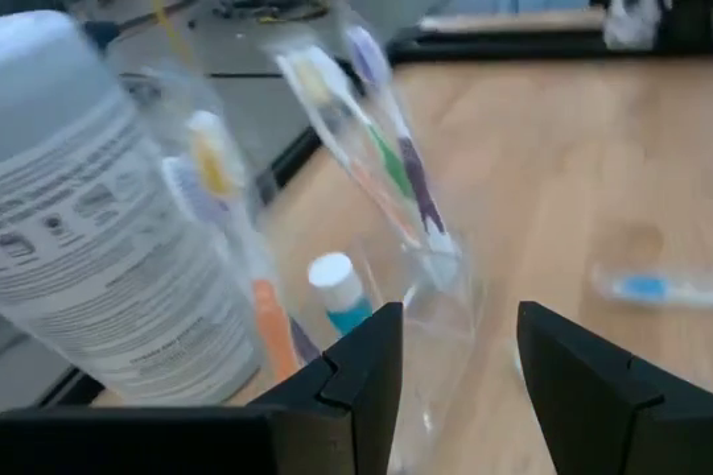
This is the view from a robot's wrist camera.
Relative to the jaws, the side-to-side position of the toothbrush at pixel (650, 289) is 0.14m right.
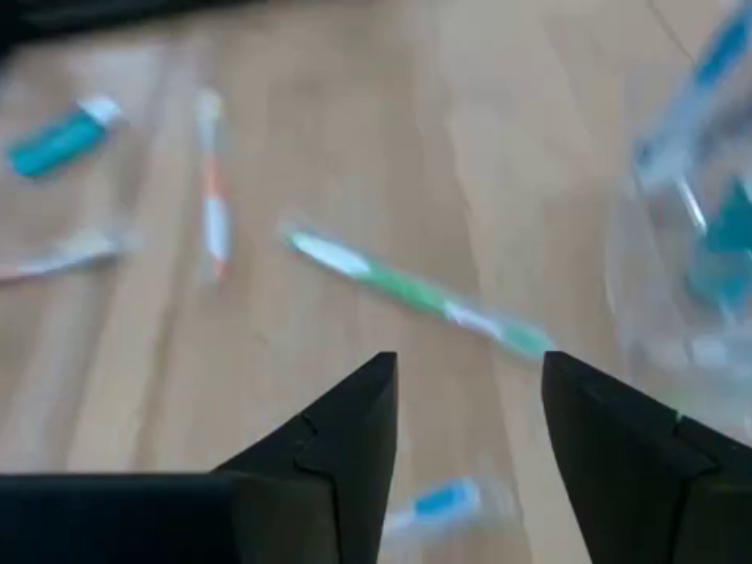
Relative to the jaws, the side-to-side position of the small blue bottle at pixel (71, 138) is 0.29m left.
